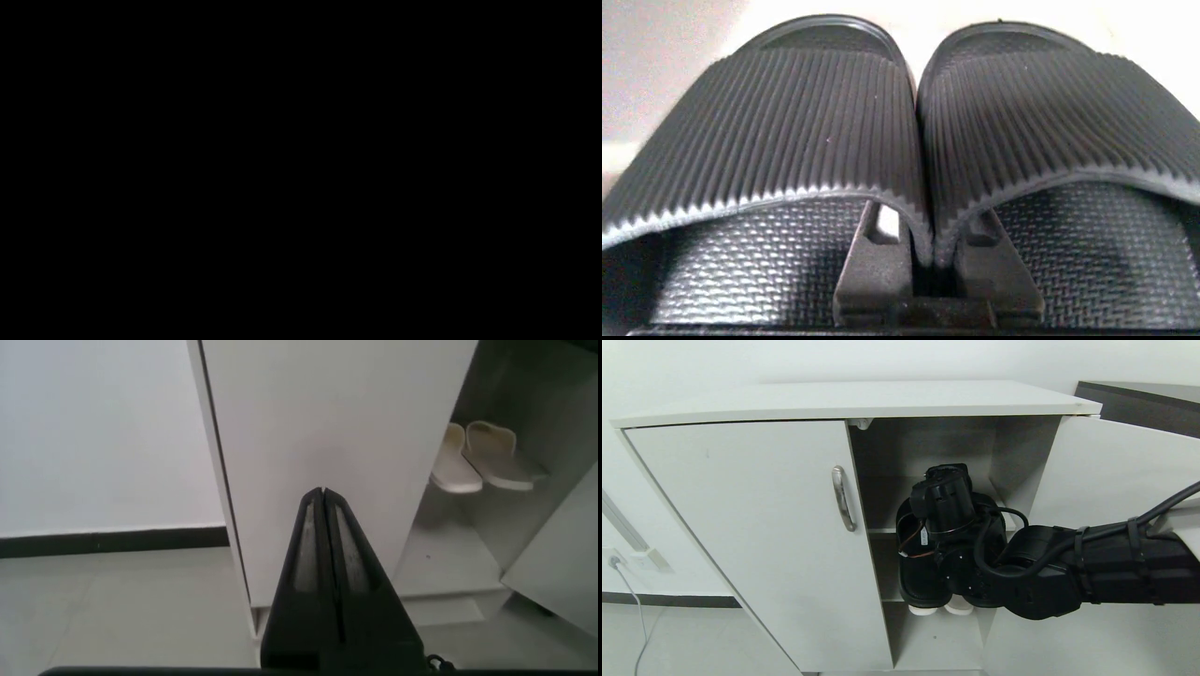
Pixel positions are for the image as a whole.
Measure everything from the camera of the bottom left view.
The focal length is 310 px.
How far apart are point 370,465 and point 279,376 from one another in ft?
0.45

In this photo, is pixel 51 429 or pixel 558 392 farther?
pixel 51 429

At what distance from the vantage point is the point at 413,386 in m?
0.28

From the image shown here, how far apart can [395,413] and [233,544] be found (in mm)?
245

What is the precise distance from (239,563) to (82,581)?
0.52m

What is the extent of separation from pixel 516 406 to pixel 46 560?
1061 mm

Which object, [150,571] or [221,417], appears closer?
[221,417]

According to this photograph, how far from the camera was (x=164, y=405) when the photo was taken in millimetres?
541

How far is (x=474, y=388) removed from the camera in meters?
0.57

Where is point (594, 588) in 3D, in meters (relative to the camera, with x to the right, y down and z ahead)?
(0.435, 0.114, 0.444)

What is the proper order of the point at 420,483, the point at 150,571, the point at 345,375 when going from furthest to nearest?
the point at 150,571 → the point at 420,483 → the point at 345,375

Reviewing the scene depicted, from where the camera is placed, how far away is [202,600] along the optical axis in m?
0.68

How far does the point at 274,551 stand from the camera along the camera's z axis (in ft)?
1.36

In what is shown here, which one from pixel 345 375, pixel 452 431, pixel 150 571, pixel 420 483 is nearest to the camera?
pixel 345 375

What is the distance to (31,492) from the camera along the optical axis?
64.3cm

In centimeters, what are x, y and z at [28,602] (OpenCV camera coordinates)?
(-59.3, 20.4, 67.7)

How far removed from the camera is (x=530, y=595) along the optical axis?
0.52 meters

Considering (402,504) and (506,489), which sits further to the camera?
(506,489)

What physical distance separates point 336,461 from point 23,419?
1.894ft

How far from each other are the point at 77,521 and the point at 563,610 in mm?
971

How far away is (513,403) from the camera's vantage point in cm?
52.8

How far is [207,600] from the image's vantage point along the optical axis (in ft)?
2.23

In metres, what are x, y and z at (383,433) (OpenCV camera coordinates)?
(0.088, -0.079, 0.312)
